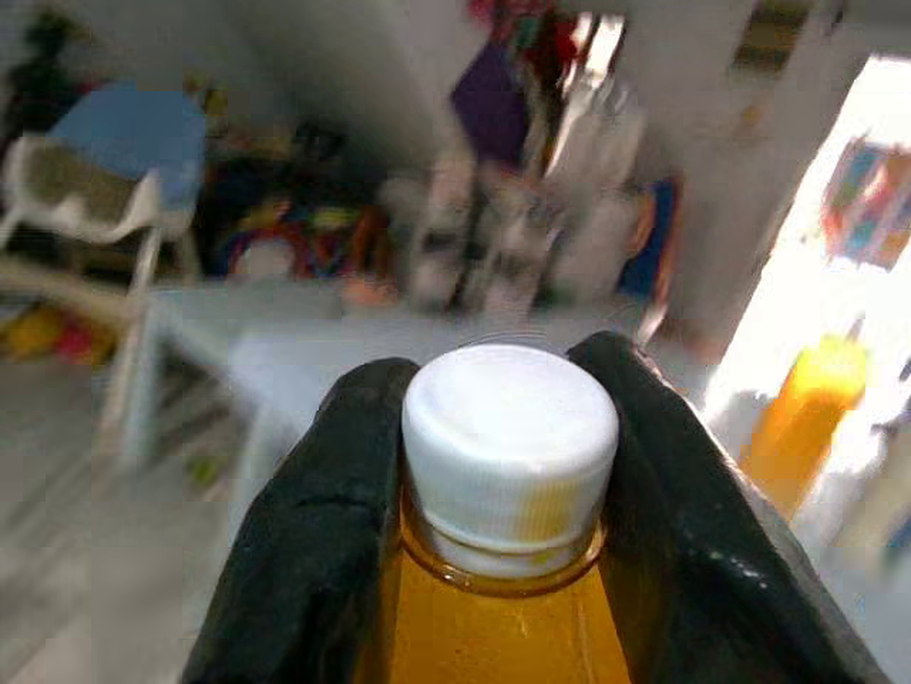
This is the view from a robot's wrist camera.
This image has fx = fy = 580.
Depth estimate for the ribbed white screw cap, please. I'd estimate 6.5 cm.
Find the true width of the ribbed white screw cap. 2.4 cm, roughly.
